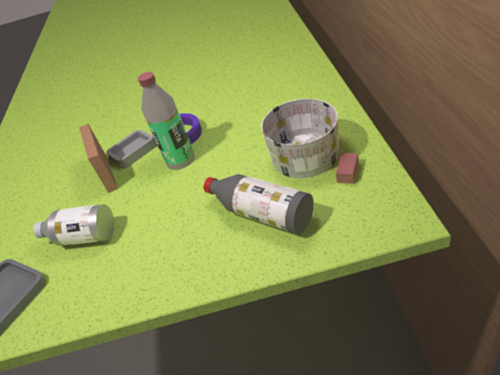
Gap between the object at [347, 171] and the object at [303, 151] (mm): 11
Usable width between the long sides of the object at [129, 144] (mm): 50
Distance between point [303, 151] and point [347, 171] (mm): 84
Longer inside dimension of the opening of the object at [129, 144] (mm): 79
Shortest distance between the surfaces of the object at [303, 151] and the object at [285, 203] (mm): 61
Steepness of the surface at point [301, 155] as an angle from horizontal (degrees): 87
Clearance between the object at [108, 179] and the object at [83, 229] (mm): 80
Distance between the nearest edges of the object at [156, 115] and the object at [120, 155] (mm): 55
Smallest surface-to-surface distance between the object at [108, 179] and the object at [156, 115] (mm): 108
